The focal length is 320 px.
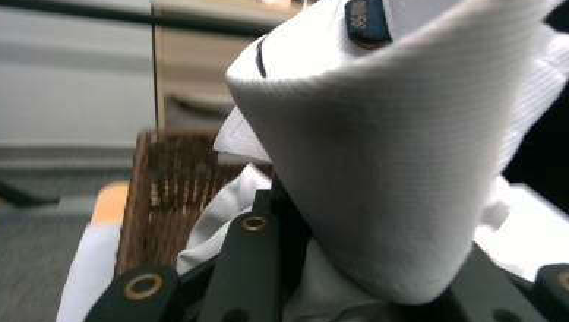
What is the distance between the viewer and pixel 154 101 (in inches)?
52.75

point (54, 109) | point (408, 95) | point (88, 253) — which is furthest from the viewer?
point (54, 109)

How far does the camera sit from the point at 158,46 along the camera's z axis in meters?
1.271

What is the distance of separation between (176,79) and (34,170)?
27.00 inches

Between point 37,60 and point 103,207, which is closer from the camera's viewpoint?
point 103,207

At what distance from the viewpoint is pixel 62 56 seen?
116.7 centimetres

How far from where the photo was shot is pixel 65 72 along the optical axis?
3.928 ft

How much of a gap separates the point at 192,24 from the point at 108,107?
0.582 meters

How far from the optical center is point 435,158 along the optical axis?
49mm

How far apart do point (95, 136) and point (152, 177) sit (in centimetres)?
118.9

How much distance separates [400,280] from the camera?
63mm

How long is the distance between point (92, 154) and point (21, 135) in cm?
25.5

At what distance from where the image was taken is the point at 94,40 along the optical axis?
1161 mm

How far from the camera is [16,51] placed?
3.696 feet

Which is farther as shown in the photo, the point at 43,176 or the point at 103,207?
the point at 43,176

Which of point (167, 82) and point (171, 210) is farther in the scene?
point (167, 82)

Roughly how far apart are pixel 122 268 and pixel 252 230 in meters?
0.175

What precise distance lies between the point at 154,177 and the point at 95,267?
10.9 centimetres

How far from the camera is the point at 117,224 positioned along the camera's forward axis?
1.249 feet

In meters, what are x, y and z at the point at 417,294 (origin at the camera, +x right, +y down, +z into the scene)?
(0.027, 0.027, 0.063)

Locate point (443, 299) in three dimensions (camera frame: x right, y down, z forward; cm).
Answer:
(3.0, 2.6, 6.0)

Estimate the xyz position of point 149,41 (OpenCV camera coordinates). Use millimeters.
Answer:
(-512, -455, 1212)

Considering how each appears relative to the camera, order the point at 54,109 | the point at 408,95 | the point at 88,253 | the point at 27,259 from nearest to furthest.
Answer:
the point at 408,95 → the point at 88,253 → the point at 27,259 → the point at 54,109
